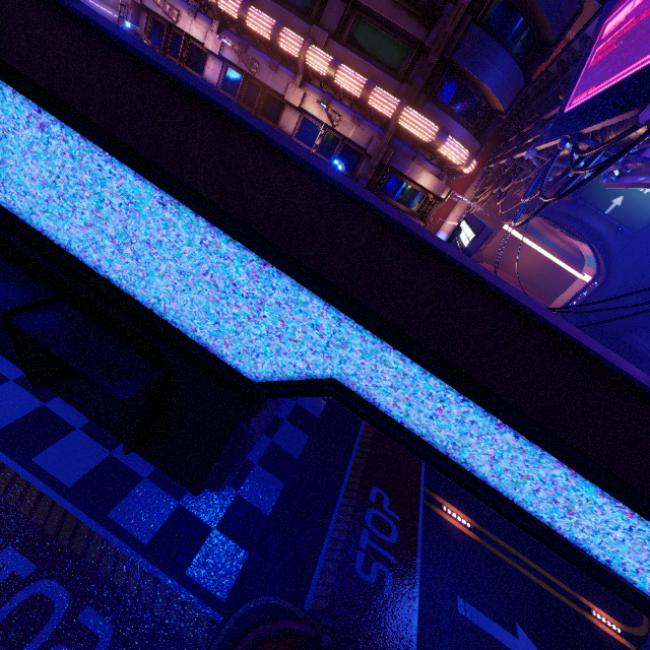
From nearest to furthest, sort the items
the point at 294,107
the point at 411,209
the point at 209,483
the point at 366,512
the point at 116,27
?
the point at 116,27 → the point at 209,483 → the point at 366,512 → the point at 294,107 → the point at 411,209

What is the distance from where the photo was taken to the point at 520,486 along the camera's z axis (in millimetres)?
1141

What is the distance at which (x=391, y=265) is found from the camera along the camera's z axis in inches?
37.1

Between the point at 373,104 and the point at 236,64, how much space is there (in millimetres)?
7709

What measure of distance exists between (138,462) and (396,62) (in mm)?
18866

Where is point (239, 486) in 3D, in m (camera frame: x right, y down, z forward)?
(-2.06, 3.89, 7.80)

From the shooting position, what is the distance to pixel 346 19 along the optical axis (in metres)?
15.0

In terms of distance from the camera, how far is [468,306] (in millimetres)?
921

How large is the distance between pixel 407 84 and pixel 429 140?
258 cm

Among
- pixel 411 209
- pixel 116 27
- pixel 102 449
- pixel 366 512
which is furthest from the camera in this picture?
pixel 411 209

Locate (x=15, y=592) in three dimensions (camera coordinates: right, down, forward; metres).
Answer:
(-4.68, 4.05, 4.92)

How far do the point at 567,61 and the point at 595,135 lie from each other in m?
10.1

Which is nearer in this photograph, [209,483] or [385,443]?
[209,483]

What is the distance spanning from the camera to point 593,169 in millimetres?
8602

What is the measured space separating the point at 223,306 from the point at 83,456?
301 inches

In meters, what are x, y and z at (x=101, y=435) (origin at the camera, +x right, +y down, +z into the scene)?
(-4.94, 2.43, 7.16)

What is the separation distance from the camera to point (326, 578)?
722 cm

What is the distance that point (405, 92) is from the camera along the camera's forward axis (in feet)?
48.8

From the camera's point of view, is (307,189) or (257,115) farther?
(257,115)

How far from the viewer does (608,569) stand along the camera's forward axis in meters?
1.15

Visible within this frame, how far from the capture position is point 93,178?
120 cm

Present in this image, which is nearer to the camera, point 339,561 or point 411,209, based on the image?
point 339,561

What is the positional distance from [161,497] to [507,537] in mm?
11017
